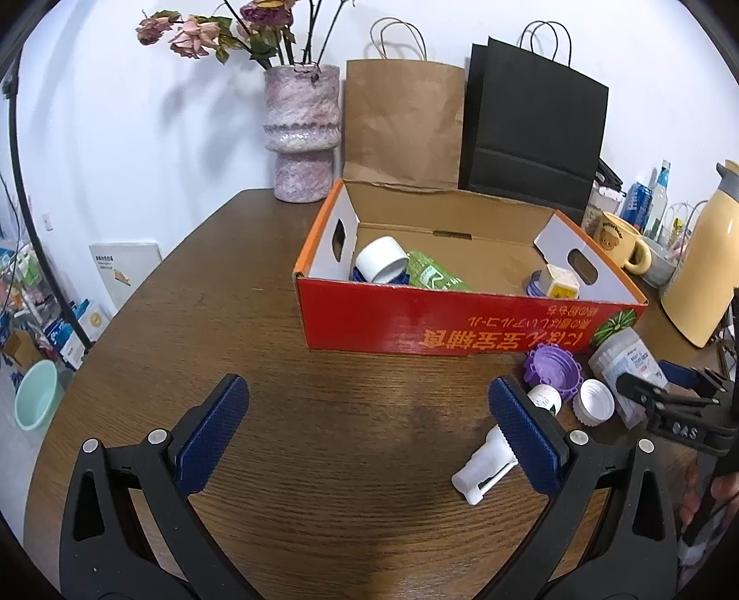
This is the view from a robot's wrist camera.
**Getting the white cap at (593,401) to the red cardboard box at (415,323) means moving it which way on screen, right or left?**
Left.

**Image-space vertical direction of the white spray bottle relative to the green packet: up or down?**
Down.

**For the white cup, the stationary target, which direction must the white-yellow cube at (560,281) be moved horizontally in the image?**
Left.

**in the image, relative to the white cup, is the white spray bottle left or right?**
Right.

